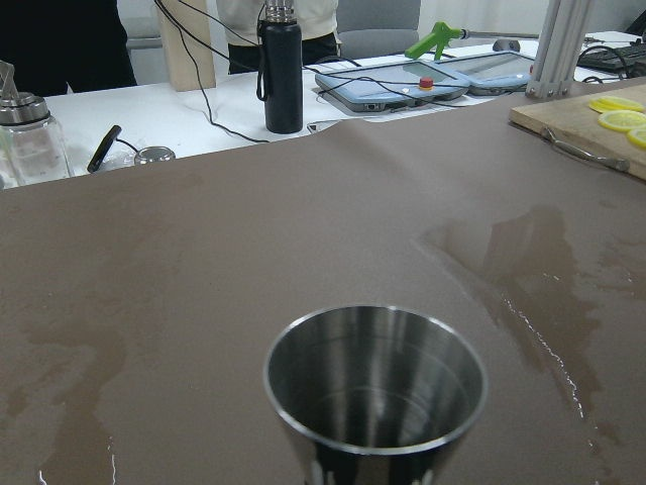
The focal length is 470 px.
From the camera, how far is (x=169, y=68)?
1055mm

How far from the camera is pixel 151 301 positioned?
33.3 centimetres

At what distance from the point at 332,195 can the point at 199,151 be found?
0.420m

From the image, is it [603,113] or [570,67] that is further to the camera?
[570,67]

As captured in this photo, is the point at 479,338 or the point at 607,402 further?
the point at 479,338

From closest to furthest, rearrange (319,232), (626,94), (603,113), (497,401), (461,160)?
1. (497,401)
2. (319,232)
3. (461,160)
4. (603,113)
5. (626,94)

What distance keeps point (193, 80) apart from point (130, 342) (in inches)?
35.21

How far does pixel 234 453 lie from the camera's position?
24.0 cm

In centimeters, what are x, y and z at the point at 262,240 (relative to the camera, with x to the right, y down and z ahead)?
(-5.1, -0.4, 39.6)

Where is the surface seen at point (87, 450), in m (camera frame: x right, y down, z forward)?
(-0.121, 0.105, 0.240)

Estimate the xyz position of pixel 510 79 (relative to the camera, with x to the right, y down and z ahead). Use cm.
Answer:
(42.6, -37.8, 107.0)

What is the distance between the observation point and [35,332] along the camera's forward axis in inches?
12.09

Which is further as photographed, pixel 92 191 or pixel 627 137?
pixel 627 137

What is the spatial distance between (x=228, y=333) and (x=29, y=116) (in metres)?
0.365

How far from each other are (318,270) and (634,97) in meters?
0.606

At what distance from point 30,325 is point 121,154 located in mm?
499

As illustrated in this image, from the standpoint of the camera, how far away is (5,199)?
0.448m

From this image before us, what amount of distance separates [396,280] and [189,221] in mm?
193

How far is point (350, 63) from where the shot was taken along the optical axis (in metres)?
1.244

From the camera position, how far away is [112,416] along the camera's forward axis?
10.08 inches

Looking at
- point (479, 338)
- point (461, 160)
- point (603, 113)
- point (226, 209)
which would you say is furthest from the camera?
point (603, 113)

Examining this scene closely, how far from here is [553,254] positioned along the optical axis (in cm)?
38.7

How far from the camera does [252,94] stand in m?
1.062
